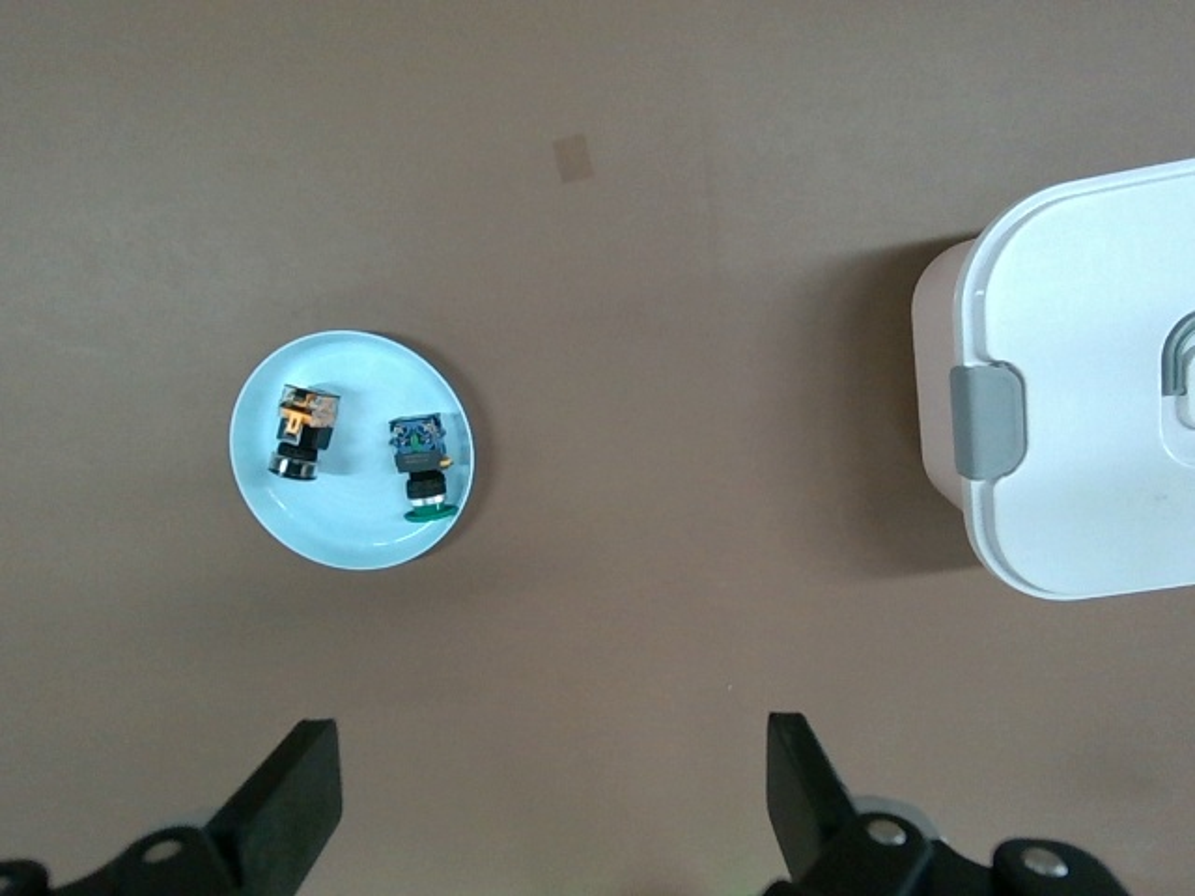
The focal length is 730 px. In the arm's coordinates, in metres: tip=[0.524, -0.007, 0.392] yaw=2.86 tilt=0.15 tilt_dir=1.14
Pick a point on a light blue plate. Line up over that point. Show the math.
Light blue plate: at (342, 521)
Spot straight below the gripper: (600, 416)
Offset right in the picture ~ -0.205 m
Offset up in the picture ~ -0.080 m
Picture right, in the arm's axes = (cos(yaw), sin(yaw)) = (cos(2.86), sin(2.86)) = (-0.961, 0.278)
Picture up, in the arm's axes = (-sin(yaw), cos(yaw)) = (-0.278, -0.961)
Move = offset right * picture right + offset up * picture up = -0.205 * (-0.961, 0.278) + (-0.080) * (-0.278, -0.961) = (0.219, 0.020) m
Target = tip + move = (0.524, -0.007) + (0.219, 0.020) = (0.743, 0.013) m
Distance to move = sqrt(0.219**2 + 0.020**2) = 0.220 m
Lined up before moving (within 0.02 m)? 0.220 >= 0.02, so no
